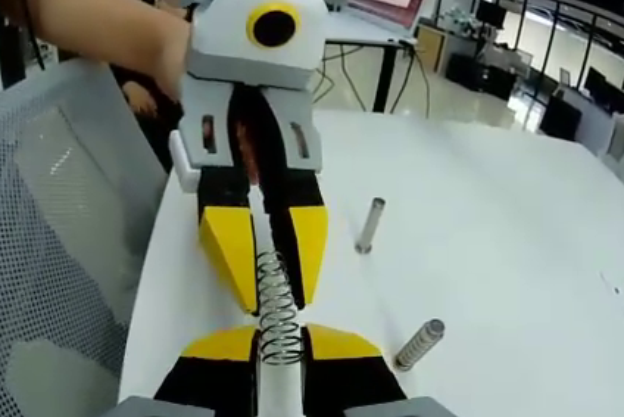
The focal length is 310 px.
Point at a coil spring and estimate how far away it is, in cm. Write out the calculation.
Position in the image: (281, 344)
Edges: (259, 308), (295, 307)
Size in pixels = sqrt((295 - 259)**2 + (308 - 307)**2) = 36 px
Physical size ~ 1.5 cm
Distance = focal length * physical size / size in pixels = 310 * 1.5 / 36 = 12.9 cm
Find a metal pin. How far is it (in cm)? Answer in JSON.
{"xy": [364, 245], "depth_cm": 28.2}
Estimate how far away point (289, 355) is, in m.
0.115
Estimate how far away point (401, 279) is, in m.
0.259
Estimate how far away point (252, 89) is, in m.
0.180
